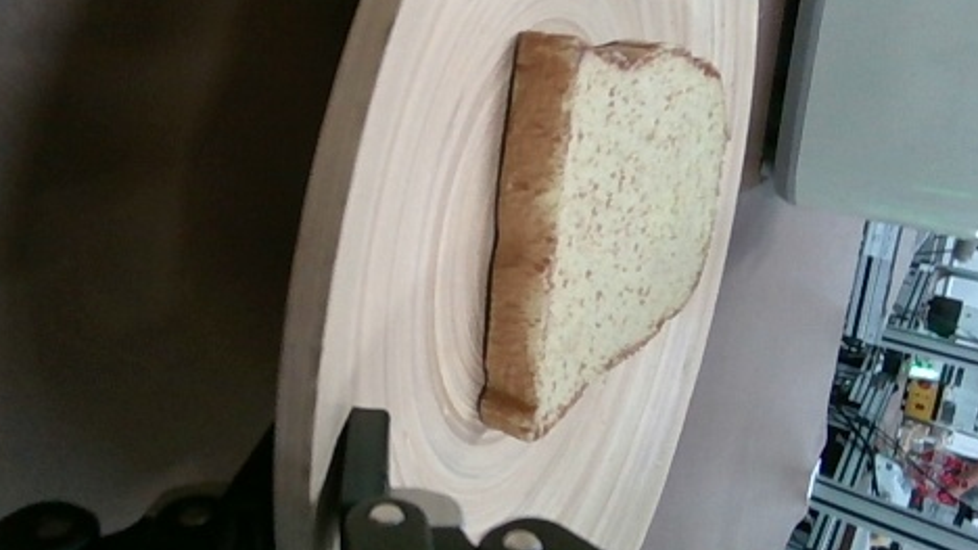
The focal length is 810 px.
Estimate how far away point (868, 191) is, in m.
0.516
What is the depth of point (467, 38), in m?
0.197
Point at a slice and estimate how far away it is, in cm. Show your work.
Pixel: (615, 139)
Edges: (584, 389), (628, 42)
Size in pixels = sqrt((628 - 584)**2 + (389 - 42)**2) = 350 px
Physical size ~ 10.7 cm
Distance = focal length * physical size / size in pixels = 810 * 10.7 / 350 = 24.8 cm
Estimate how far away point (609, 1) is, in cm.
25.2
